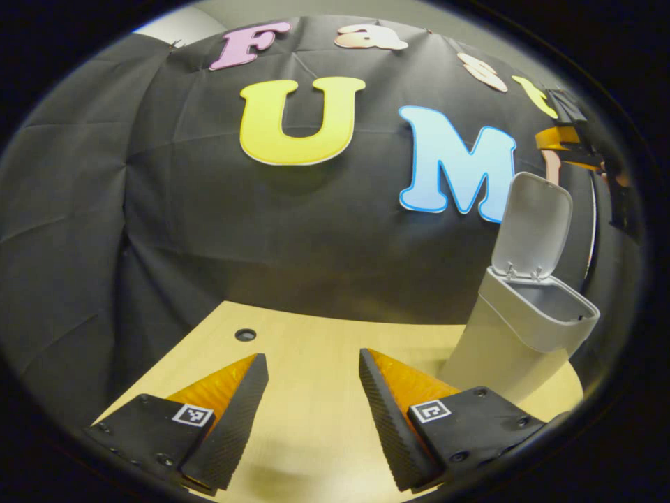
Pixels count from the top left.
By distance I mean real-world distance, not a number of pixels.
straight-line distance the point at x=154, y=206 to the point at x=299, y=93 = 60 cm
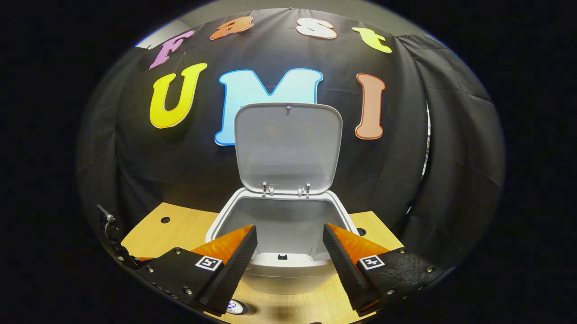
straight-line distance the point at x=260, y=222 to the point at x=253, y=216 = 3 cm
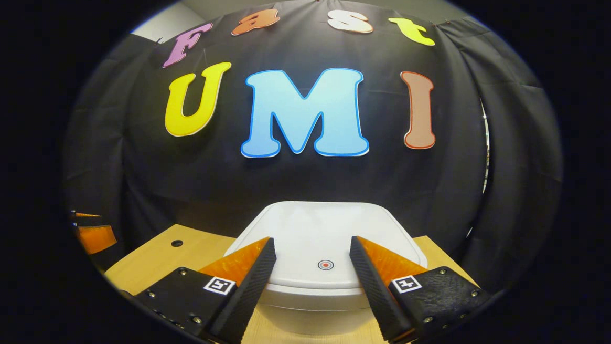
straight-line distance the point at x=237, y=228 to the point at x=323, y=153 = 38 cm
